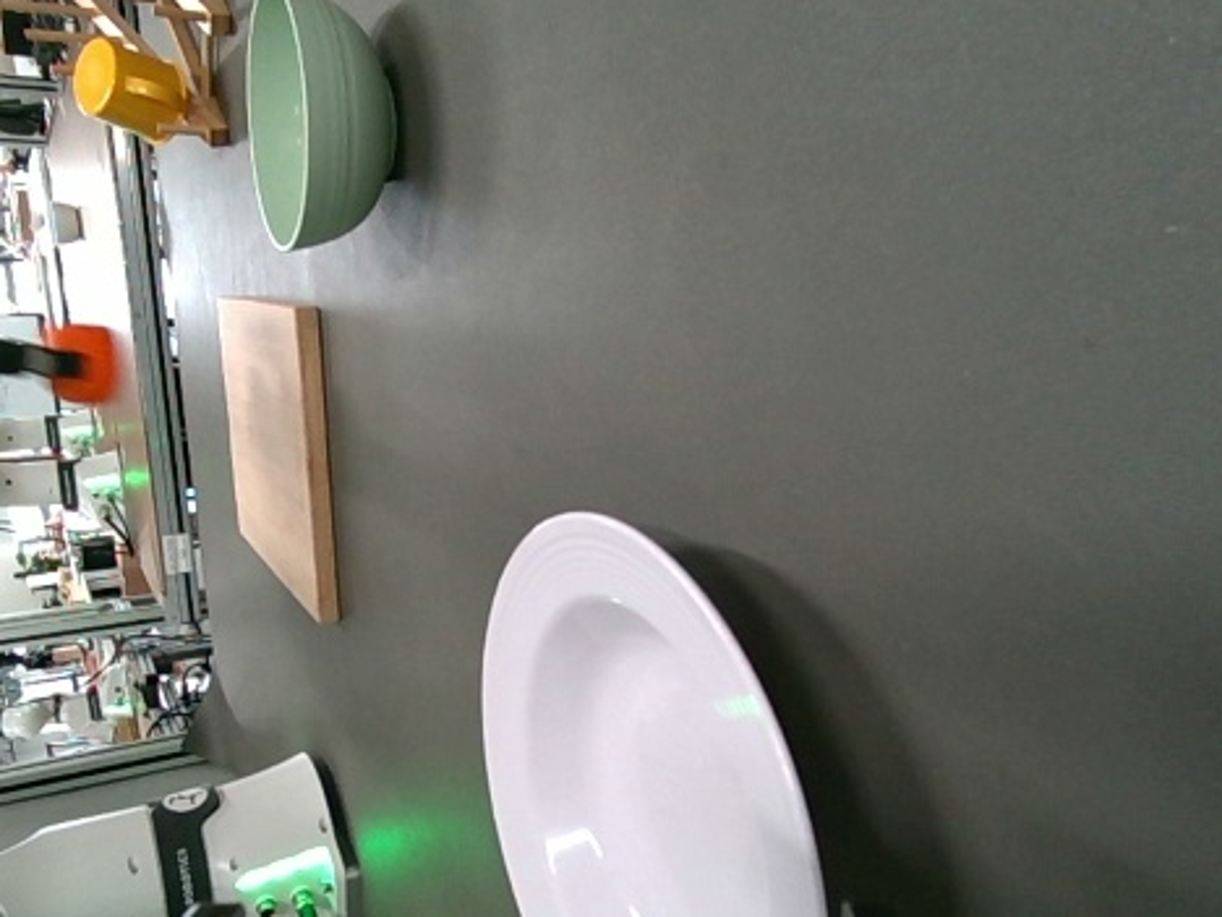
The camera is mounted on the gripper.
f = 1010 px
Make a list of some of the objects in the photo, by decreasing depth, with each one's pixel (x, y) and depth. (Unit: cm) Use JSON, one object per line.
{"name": "yellow mug", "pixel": [118, 84], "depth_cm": 86.9}
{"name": "wooden cutting board", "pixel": [275, 393], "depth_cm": 79.7}

